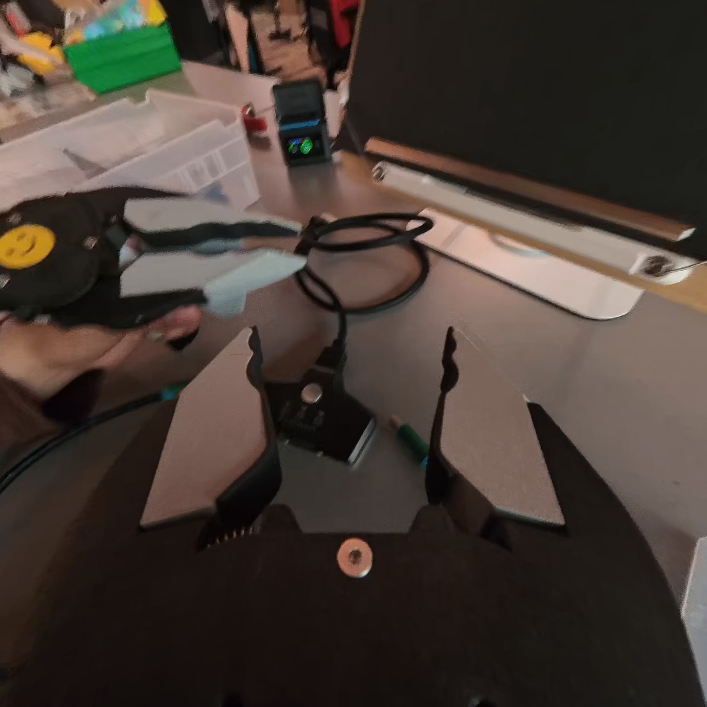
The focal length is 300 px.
**Question:** Which is nearest the camera out of the spot at pixel (10, 578) and the spot at pixel (270, 240)?
**Answer:** the spot at pixel (10, 578)

**Question:** What's the as-the-crow-flies distance from the spot at pixel (597, 683) to the spot at pixel (270, 240)?
**Answer:** 16.0 inches

**Question:** From where the camera stands, is the spot at pixel (131, 193) or the spot at pixel (508, 290) closer?
**Answer:** the spot at pixel (131, 193)

**Question:** Kindly provide the distance between the spot at pixel (401, 49) and the spot at pixel (10, 578).
**Answer:** 17.2 inches

